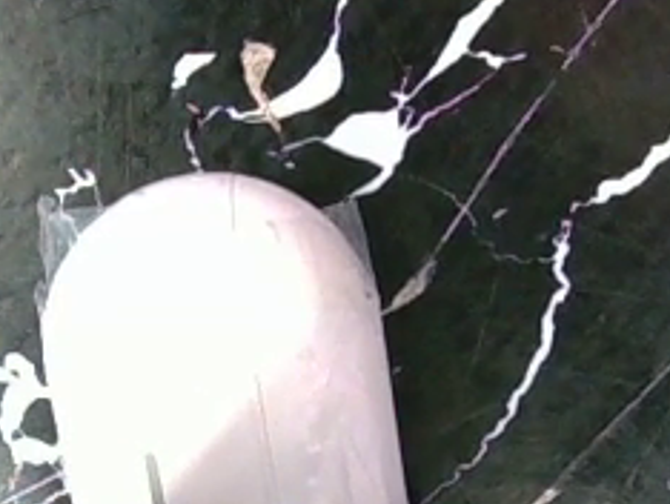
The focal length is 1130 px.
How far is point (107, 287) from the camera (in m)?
0.13
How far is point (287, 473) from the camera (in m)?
0.13
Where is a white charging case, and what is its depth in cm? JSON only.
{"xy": [221, 456], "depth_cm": 12.9}
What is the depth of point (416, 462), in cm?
15.0
